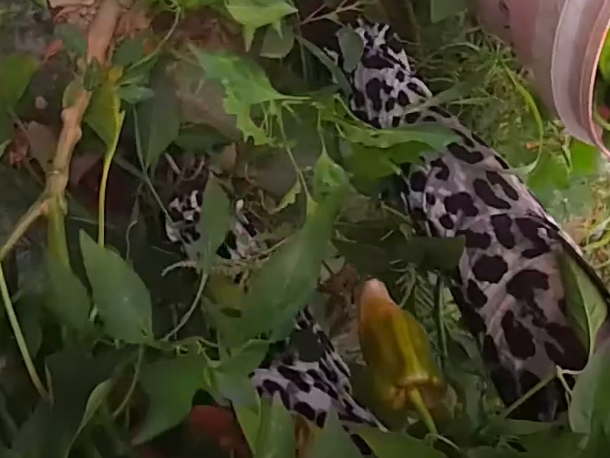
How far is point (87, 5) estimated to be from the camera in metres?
0.495

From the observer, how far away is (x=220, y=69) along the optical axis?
1.116ft

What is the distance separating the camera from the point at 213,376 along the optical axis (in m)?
0.268

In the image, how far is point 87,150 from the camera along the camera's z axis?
63.0 cm

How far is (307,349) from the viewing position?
1.805 feet

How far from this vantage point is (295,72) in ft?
2.118

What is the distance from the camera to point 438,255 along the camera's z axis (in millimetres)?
489
